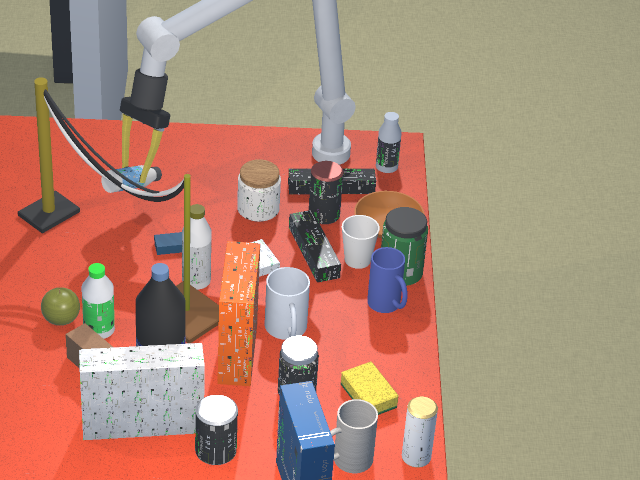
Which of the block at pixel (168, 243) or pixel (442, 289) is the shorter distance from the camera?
The block at pixel (168, 243)

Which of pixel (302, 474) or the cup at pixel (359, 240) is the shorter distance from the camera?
Pixel (302, 474)

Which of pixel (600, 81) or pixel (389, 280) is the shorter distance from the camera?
Pixel (389, 280)

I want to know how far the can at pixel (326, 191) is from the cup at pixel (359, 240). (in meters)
Around 0.15 m

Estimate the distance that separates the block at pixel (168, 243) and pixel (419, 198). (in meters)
Around 0.55 m

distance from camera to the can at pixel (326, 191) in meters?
Around 3.61 m

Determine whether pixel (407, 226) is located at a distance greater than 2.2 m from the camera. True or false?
True

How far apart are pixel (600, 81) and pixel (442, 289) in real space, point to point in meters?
Around 1.06 m

